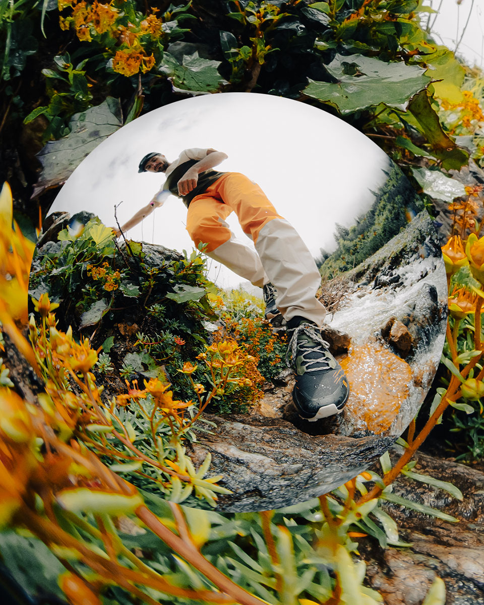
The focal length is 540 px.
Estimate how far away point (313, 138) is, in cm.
126.6
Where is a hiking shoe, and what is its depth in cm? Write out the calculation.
Pixel: (314, 372)
Edge pixels: (299, 317), (326, 416)
Apparent size = sqrt((326 - 299)**2 + (416 - 317)**2) = 103 px
Real size ~ 24.0 cm
Distance = focal length * real size / apparent size = 540 * 24.0 / 103 = 125.8 cm
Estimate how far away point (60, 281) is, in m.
1.289
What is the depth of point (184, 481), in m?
1.286
